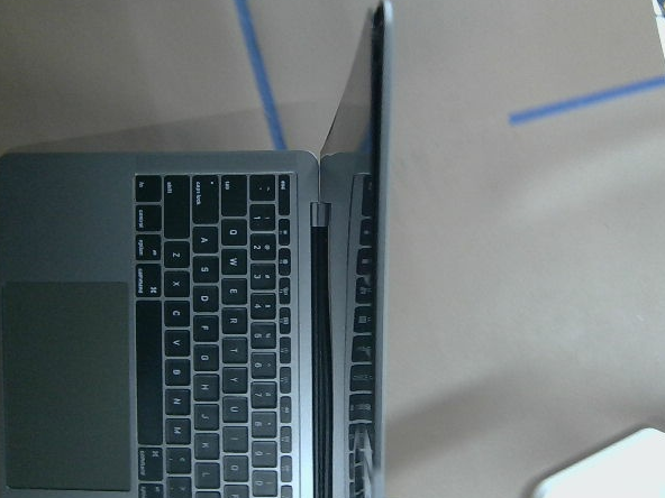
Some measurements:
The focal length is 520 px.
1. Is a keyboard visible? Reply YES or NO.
YES.
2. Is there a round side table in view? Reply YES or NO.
NO.
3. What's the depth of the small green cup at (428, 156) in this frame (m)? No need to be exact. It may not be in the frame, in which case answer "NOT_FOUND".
NOT_FOUND
